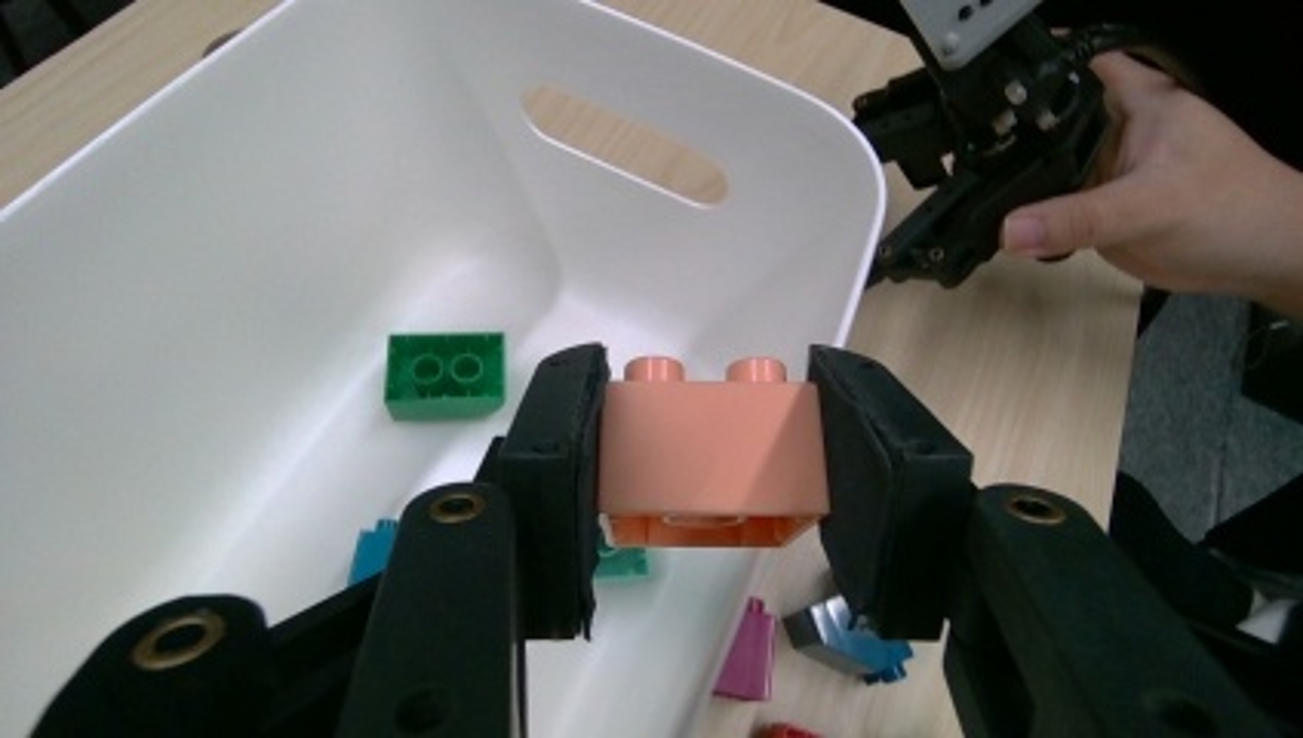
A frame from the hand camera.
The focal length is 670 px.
Q1. With x increasing toward the image's left edge, which of the green brick at column 447, row 370 or the orange brick at column 708, row 453 has the larger x?
A1. The green brick.

Q2. For someone being photographed and looking back at this camera, is the white bin at column 232, row 186 on their right or left?
A2. Right.

Q3. Which word wrongly describes where the green brick at column 447, row 370 is relative to the orange brick at column 708, row 453, right or left?
A3. Right.

